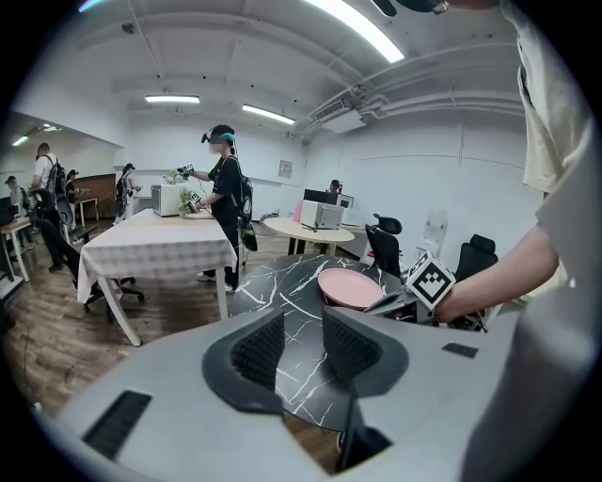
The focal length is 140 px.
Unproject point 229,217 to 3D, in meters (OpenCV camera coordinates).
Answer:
(-0.648, -0.207, 1.197)

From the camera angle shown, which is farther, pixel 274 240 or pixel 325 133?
pixel 325 133

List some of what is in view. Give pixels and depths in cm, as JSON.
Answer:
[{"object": "person", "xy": [225, 202], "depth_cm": 113.0}, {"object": "pink bowl", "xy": [349, 287], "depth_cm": 53.7}]

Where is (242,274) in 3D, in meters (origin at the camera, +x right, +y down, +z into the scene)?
(-0.764, 0.433, 1.724)

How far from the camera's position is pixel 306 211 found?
58.28 inches

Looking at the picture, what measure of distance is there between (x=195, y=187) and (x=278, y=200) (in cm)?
390.5

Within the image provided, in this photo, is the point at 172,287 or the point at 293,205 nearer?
the point at 172,287

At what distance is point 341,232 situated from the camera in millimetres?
1498

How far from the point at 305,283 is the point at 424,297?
0.401 meters

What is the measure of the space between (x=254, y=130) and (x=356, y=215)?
392.1 cm

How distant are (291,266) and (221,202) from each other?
3.026 feet

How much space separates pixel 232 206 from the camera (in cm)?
118.0

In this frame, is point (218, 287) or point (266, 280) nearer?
point (266, 280)

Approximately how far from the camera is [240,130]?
333.7cm

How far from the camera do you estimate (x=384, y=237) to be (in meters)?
1.094

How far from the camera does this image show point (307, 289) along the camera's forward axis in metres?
0.497

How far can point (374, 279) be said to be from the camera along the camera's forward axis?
2.109 feet

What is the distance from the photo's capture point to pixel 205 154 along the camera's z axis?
3.158 metres
